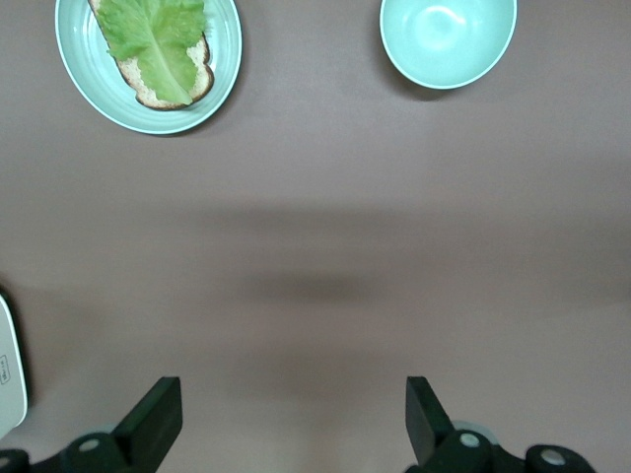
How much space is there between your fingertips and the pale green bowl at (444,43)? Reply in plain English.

Straight-line range from the fingertips to the pale green bowl at (444,43): 408 millimetres.

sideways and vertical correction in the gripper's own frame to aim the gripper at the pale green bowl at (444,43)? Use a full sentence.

Aligning the claw with the pale green bowl at (444,43) in the gripper frame takes 149 millimetres to the right and 257 millimetres up.

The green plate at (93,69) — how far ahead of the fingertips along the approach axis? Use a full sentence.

Along the tool axis, the green plate at (93,69) sits beyond the tool tip by 283 millimetres.

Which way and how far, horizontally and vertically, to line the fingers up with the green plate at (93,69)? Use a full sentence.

Lining the jaws up with the green plate at (93,69) requires a translation of 244 millimetres to the left and 231 millimetres up.

